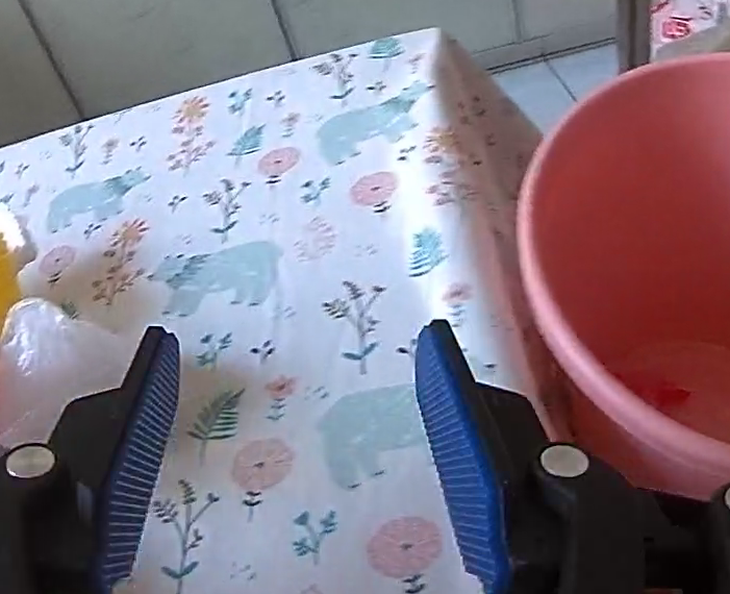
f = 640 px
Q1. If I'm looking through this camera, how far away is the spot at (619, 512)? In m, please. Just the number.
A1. 0.075

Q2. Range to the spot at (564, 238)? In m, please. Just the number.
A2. 0.291

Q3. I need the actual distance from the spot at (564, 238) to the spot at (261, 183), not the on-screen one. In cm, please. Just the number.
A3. 15.2

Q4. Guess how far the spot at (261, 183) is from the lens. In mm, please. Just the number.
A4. 319

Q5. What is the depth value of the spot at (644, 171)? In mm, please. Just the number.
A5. 319

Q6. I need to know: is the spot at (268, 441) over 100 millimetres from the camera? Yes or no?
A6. Yes.

